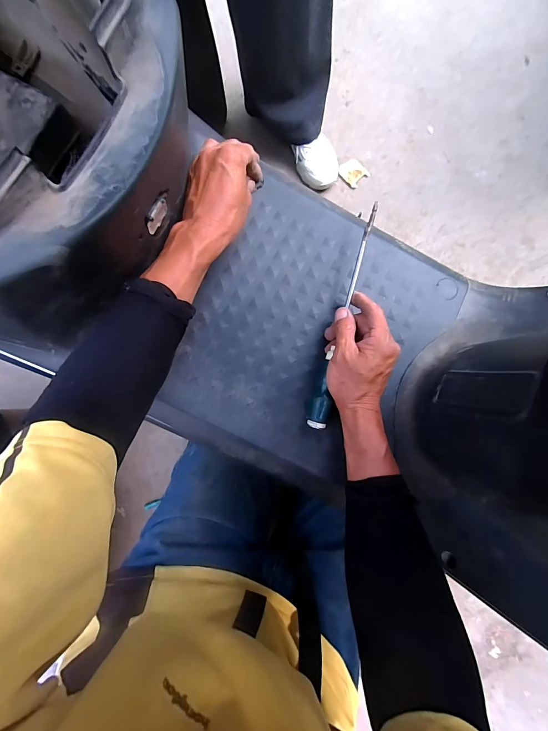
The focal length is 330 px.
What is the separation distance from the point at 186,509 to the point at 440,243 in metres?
0.810

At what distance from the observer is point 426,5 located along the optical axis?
86.2cm

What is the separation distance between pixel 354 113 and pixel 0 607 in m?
1.077

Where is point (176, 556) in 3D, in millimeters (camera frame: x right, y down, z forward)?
(-146, 286, 494)

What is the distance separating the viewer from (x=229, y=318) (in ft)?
1.415

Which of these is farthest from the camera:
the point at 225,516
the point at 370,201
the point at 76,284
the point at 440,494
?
the point at 370,201

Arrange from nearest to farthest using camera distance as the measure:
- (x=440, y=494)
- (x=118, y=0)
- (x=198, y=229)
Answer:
(x=118, y=0)
(x=198, y=229)
(x=440, y=494)

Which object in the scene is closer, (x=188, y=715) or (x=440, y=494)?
(x=188, y=715)

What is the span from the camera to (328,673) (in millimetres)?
439

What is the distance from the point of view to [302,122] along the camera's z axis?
73.3 centimetres

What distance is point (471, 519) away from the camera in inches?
14.50

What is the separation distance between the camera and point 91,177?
0.236m

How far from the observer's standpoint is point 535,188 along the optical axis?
0.878 m

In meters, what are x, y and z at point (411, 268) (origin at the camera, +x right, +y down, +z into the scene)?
(0.192, -0.136, 0.463)

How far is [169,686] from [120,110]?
40.9 cm

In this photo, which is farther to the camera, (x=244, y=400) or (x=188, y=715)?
(x=244, y=400)

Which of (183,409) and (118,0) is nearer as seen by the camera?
(118,0)

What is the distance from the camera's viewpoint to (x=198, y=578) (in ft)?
1.572

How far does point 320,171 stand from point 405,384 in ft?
2.001

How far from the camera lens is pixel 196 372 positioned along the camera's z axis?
0.426 metres

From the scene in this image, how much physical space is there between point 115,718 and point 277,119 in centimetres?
90.6

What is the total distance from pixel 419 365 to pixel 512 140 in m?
0.766

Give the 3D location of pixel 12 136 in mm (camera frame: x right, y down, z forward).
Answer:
(-328, -287, 415)
